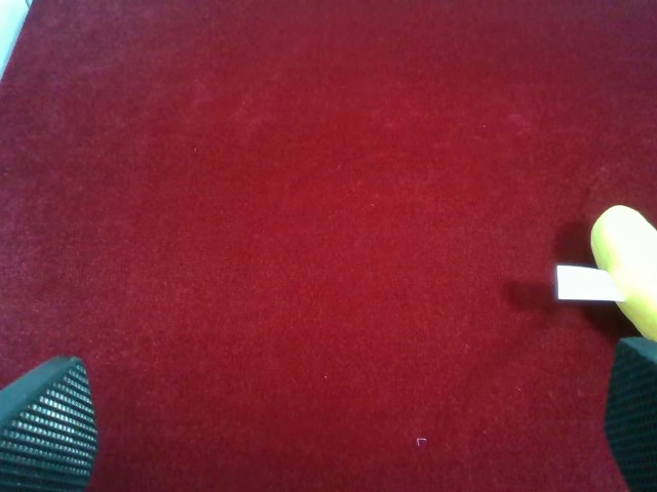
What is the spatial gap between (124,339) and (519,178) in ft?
0.964

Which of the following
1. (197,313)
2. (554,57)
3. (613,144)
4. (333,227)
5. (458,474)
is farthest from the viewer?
(554,57)

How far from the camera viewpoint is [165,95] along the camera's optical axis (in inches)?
19.93

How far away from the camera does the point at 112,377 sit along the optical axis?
37.2 centimetres

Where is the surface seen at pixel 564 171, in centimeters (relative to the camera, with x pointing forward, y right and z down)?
(46.2, 17.0, -5.6)

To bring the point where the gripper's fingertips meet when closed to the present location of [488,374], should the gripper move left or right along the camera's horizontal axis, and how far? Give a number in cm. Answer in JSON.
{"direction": "right", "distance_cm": 8.9}

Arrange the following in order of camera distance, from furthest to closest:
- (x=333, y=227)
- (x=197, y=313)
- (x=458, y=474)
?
(x=333, y=227)
(x=197, y=313)
(x=458, y=474)

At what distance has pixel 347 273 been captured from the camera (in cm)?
41.2

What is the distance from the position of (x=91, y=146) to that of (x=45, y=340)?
0.529 feet

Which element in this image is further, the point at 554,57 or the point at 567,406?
the point at 554,57

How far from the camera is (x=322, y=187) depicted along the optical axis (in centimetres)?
45.4

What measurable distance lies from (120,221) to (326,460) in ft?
0.711

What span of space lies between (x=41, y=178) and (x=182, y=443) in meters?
0.230

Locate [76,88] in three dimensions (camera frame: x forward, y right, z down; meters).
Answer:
(0.510, -0.206, -0.128)

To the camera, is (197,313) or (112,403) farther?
(197,313)

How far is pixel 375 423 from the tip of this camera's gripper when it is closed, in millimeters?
247

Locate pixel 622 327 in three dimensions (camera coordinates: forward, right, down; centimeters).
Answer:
(39.0, 18.0, 5.0)

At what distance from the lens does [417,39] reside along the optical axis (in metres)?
0.546

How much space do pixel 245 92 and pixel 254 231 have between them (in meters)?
0.139

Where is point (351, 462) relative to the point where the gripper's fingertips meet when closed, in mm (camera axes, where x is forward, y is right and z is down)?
(224, 7, 90)

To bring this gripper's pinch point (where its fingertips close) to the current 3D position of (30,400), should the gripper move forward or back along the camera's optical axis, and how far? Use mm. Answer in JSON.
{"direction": "back", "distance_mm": 22}

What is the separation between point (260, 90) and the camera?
0.510 m

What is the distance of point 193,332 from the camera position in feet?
1.273

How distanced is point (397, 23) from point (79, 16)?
28.3 centimetres

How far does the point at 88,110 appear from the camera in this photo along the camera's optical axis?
1.628 feet

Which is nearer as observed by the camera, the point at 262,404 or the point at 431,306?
the point at 262,404

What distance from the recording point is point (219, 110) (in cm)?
49.8
